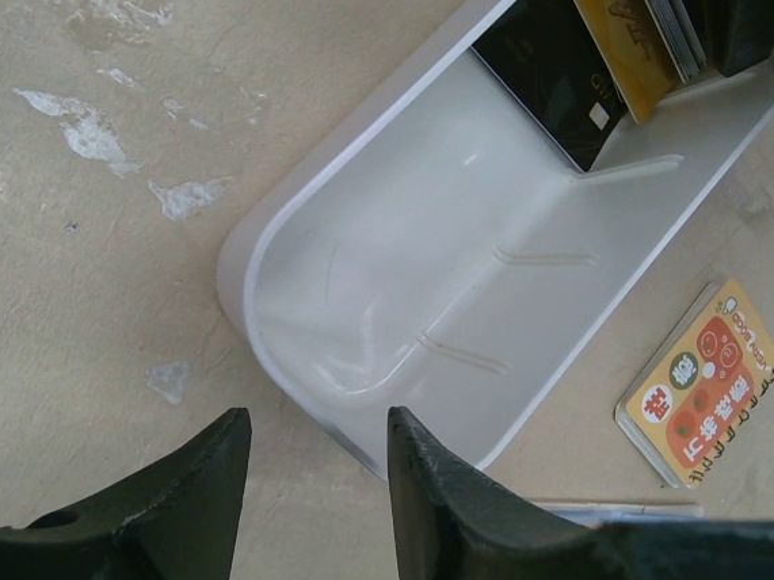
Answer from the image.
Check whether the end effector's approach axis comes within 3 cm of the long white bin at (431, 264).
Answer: no
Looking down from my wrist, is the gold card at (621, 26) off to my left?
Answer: no
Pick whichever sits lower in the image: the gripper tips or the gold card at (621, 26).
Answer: the gripper tips
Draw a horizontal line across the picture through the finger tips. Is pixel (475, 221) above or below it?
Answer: above
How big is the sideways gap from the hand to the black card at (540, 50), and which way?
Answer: right 9.5 cm
